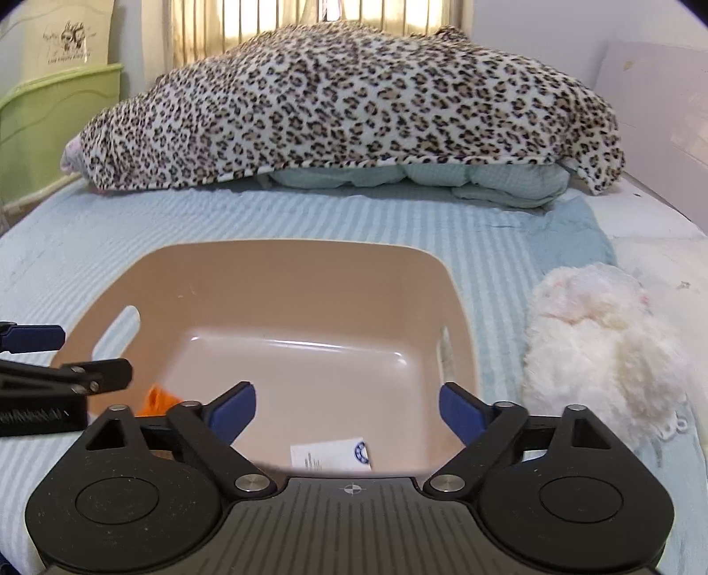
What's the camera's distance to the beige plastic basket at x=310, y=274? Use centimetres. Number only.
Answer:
30.5
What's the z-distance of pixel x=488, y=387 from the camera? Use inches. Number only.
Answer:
11.7
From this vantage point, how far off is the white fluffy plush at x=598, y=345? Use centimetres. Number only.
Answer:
22.7
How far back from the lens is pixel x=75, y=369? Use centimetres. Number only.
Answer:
11.7
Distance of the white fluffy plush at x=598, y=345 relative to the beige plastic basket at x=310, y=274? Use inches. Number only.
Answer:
10.6
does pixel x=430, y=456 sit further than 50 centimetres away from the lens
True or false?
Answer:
False
